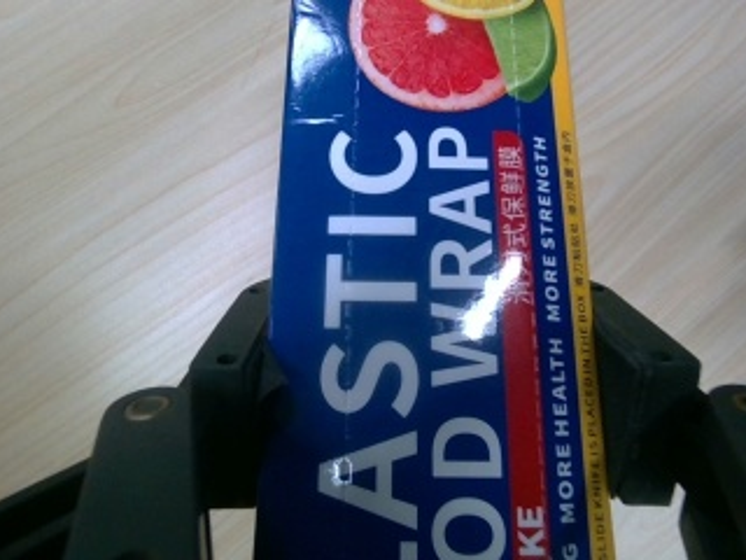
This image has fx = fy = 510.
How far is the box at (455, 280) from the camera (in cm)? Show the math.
True span ≈ 5.3 cm
Opposite edges: (273, 280), (588, 280)
Apparent span = 588 − 273 = 315 px
Distance from the camera = focal length × true span ÷ apparent span = 510 × 5.3 ÷ 315 = 8.6 cm
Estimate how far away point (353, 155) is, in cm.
9.0
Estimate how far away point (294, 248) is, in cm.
8.6
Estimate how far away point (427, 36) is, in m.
0.098
